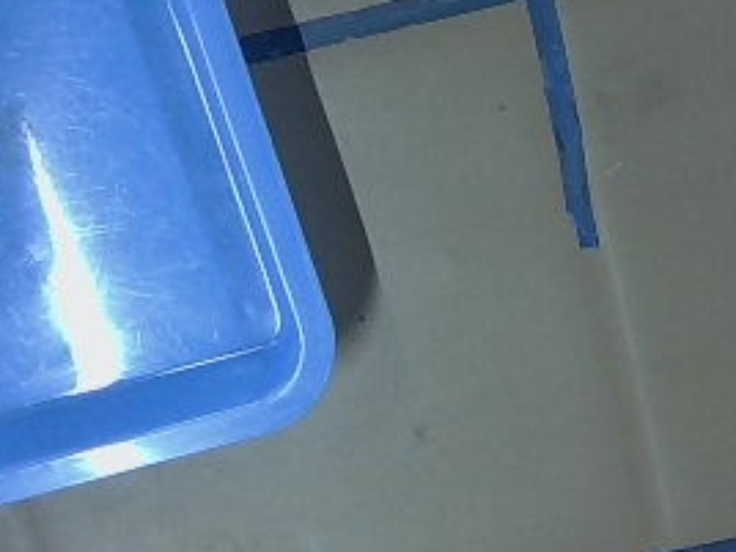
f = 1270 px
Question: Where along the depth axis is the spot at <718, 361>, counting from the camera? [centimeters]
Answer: 47.9

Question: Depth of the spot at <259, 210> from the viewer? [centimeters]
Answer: 44.8

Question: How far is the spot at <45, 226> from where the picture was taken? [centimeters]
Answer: 49.2

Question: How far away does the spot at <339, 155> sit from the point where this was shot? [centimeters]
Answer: 47.0

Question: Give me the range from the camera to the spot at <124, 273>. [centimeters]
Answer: 49.4

